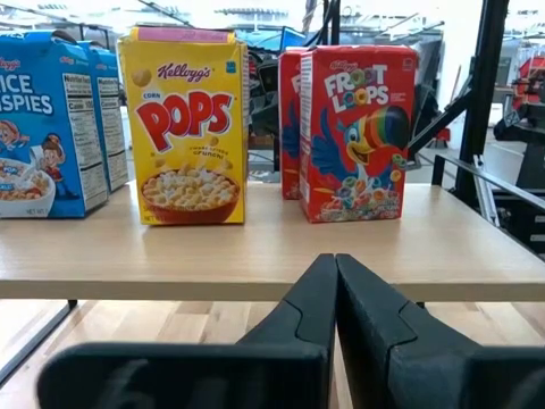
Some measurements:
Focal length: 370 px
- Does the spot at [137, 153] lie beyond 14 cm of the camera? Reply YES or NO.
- YES
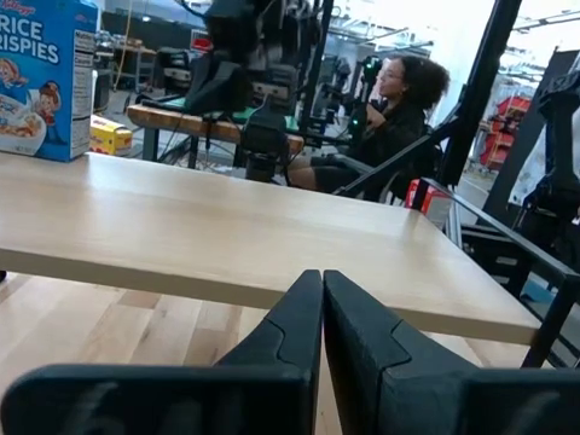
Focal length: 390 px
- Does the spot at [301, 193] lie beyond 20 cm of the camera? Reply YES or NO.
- YES
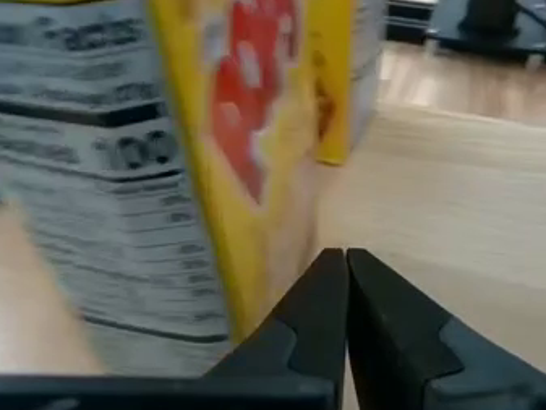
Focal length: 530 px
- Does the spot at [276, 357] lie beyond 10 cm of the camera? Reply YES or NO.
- NO
